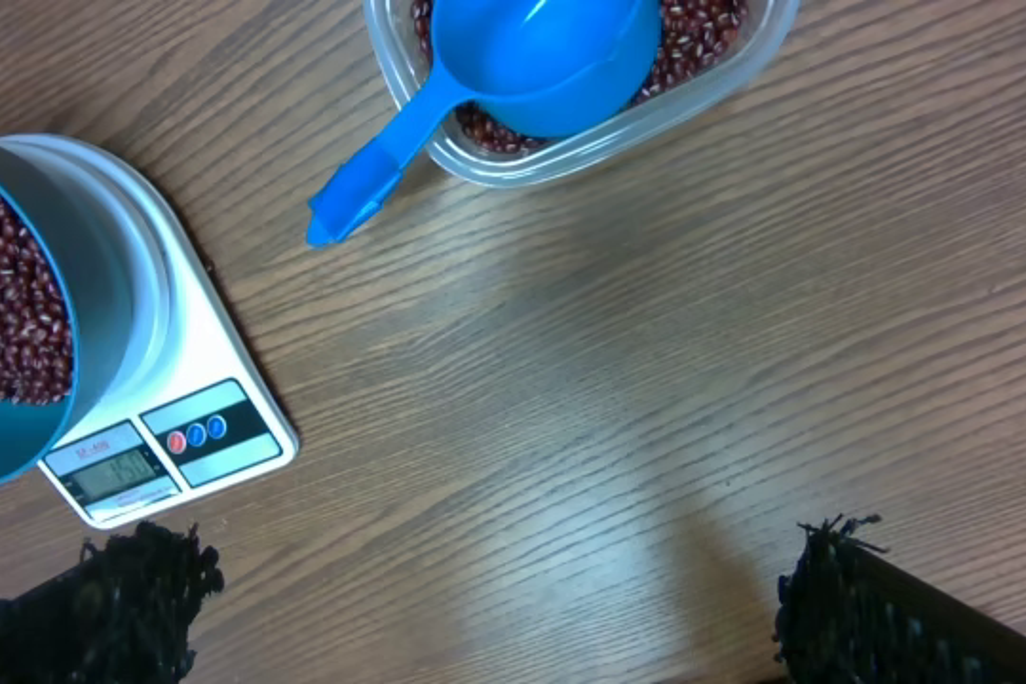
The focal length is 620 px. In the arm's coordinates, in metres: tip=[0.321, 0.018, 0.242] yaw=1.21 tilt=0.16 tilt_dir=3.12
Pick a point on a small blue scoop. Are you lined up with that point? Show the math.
Small blue scoop: pixel (546, 57)
Where the gripper would land: (528, 278)
Gap right in the image: about 0.006 m
Gap up in the image: about 0.100 m
Image right, in the arm's axes = (cos(yaw), sin(yaw)) = (cos(1.21), sin(1.21)) = (0.353, 0.936)
Image up, in the arm's axes = (-sin(yaw), cos(yaw)) = (-0.936, 0.353)
Move = gap right * image right + gap up * image up = 0.006 * (0.353, 0.936) + 0.100 * (-0.936, 0.353) = (-0.091, 0.041) m
Goal = tip + move = (0.321, 0.018) + (-0.091, 0.041) = (0.230, 0.059) m
Length of the move = sqrt((-0.091)^2 + 0.041^2) = 0.100 m
Lined up (within 0.02 m)? 0.100 >= 0.02, so no
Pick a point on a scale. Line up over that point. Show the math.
Scale: pixel (183, 434)
Where the gripper would land: (528, 278)
Gap right in the image: about -0.199 m
Gap up in the image: about -0.091 m
Image right, in the arm's axes = (cos(yaw), sin(yaw)) = (cos(1.21), sin(1.21)) = (0.353, 0.936)
Image up, in the arm's axes = (-sin(yaw), cos(yaw)) = (-0.936, 0.353)
Move = gap right * image right + gap up * image up = -0.199 * (0.353, 0.936) + (-0.091) * (-0.936, 0.353) = (0.015, -0.218) m
Goal = tip + move = (0.321, 0.018) + (0.015, -0.218) = (0.336, -0.200) m
Length of the move = sqrt(0.015^2 + (-0.218)^2) = 0.219 m
Already lined up (within 0.02 m)? 0.219 >= 0.02, so no
